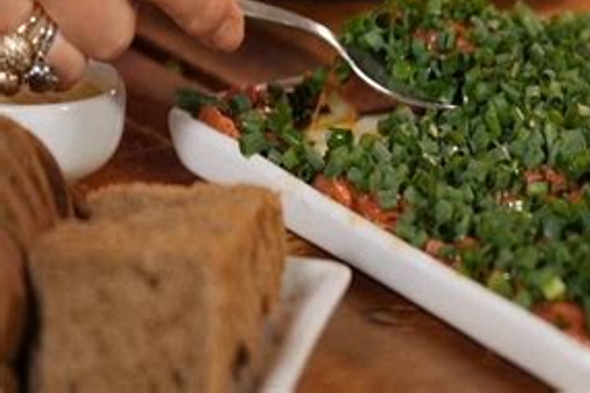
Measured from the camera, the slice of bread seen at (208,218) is 1.05m away.
